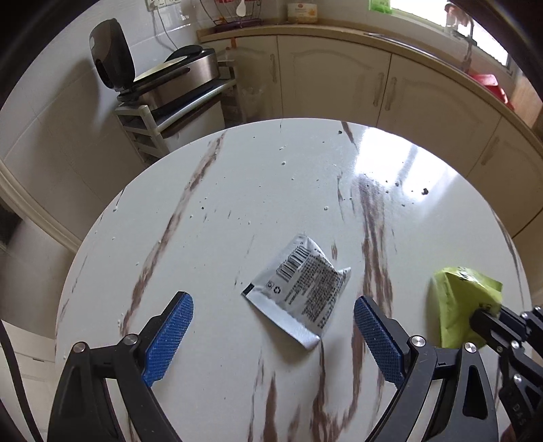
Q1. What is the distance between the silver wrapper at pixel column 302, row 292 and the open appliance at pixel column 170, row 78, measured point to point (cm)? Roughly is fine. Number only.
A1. 65

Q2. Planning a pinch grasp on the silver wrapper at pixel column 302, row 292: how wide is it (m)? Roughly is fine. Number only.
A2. 0.05

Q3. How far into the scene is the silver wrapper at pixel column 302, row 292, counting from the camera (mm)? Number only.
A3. 123

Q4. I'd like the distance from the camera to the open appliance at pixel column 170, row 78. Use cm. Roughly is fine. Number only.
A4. 44

